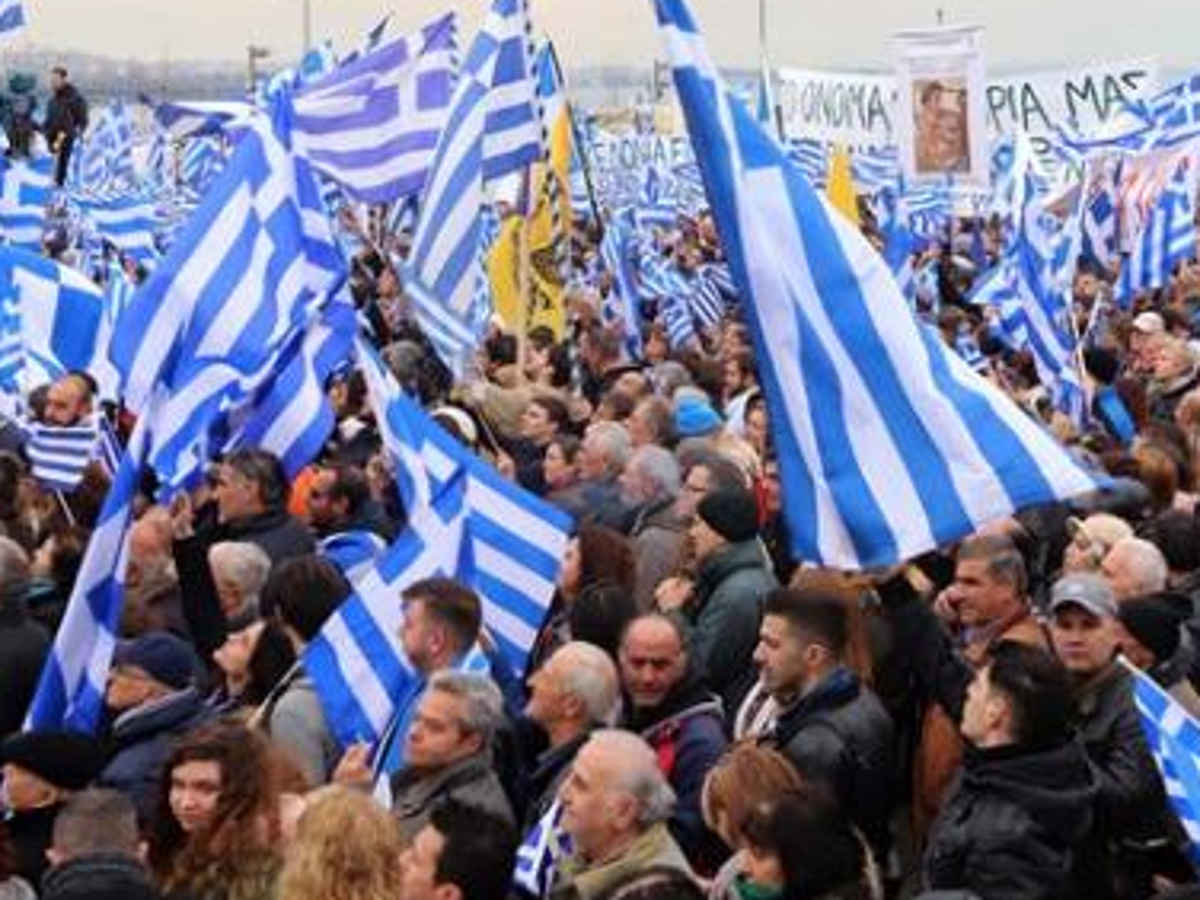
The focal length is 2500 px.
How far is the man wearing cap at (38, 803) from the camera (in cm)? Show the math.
Edge pixels: (99, 737), (20, 874)
Real span ≈ 38.0 cm
Apparent span = sqrt((99 - 20)^2 + (874 - 737)^2) = 158 px
Depth = focal length * real span / apparent span = 2500 * 38.0 / 158 = 601.3 cm
